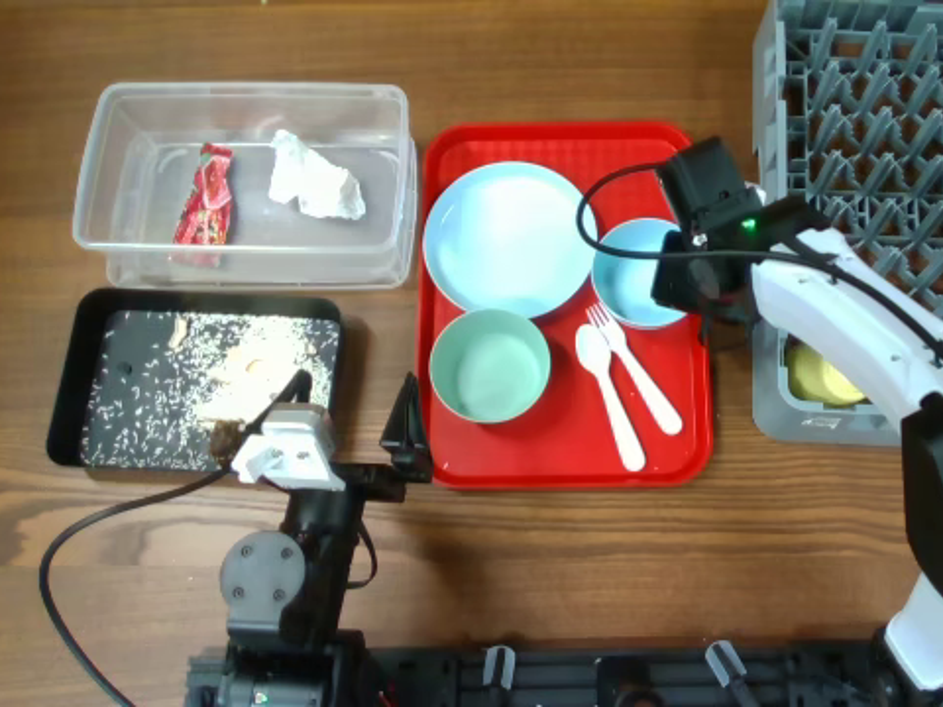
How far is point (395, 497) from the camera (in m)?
0.713
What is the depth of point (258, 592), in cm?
58.5
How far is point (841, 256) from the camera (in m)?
0.583
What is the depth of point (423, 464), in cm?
71.2
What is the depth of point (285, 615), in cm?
58.5
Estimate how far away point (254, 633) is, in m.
0.577
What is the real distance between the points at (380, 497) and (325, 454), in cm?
5.7
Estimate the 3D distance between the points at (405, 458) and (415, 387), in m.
0.067
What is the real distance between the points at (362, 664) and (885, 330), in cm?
46.7
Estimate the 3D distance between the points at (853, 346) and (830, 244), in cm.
9.0
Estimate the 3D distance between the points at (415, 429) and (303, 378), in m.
0.109
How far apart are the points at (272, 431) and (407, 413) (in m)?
0.113
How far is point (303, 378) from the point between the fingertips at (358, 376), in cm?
4.8
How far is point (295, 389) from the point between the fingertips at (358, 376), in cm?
5.2
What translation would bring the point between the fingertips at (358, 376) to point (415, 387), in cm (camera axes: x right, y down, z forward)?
5.0, 0.9, -1.3
